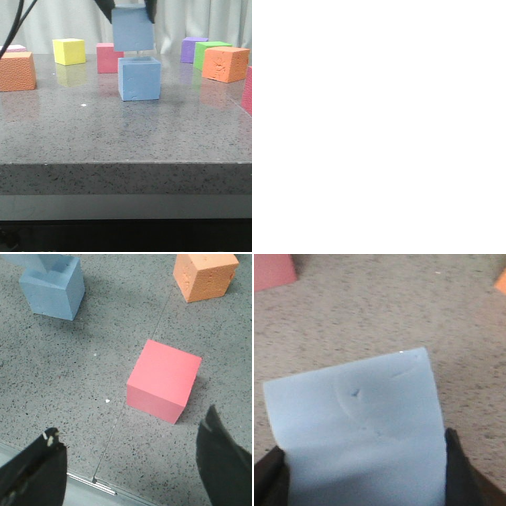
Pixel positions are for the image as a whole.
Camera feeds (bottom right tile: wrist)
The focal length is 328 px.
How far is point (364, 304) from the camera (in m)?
0.28
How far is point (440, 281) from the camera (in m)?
0.29
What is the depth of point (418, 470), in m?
0.11
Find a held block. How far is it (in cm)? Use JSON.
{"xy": [359, 449], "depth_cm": 10.7}
